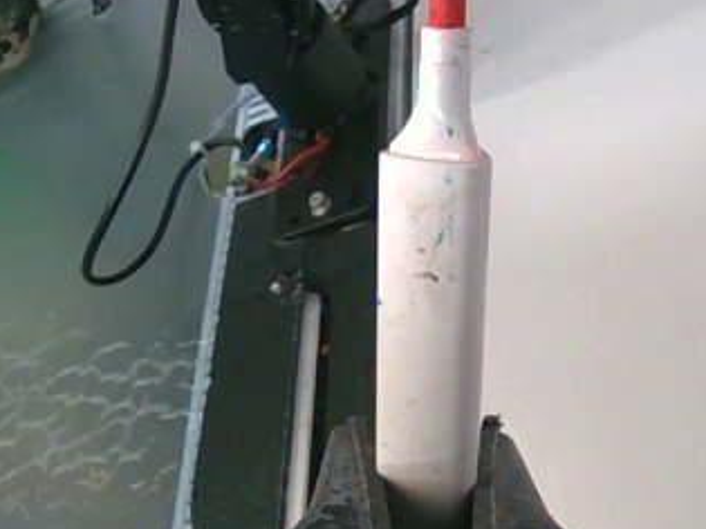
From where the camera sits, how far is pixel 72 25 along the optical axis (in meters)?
0.894

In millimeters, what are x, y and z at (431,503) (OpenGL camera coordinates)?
(9, -27, -108)

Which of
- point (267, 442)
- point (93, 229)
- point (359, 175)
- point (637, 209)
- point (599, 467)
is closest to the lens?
point (599, 467)

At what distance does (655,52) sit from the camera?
0.520 m

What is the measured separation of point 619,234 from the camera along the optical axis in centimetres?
46.3

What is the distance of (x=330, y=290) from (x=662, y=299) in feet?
0.624

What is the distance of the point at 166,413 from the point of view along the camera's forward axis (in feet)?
1.805

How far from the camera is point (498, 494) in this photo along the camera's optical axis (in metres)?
0.108

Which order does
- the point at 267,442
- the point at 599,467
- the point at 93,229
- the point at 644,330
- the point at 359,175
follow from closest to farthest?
the point at 599,467, the point at 644,330, the point at 267,442, the point at 359,175, the point at 93,229

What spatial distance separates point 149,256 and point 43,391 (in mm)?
106

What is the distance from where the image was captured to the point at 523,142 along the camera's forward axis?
533mm

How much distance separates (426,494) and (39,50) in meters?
0.868

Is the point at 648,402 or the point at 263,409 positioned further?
the point at 263,409

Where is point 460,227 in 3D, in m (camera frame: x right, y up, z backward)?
(0.012, 0.004, -0.103)

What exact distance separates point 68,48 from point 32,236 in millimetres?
218

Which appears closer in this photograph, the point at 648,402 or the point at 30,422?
the point at 648,402

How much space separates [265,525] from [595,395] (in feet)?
0.565

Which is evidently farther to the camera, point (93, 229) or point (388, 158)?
point (93, 229)

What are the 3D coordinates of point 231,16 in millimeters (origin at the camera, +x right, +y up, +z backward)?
(-62, 129, -528)

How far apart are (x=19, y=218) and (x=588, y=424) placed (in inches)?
19.75

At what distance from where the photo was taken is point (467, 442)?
4.36 inches

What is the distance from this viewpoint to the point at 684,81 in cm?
49.8

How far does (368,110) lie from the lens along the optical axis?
1.982 feet
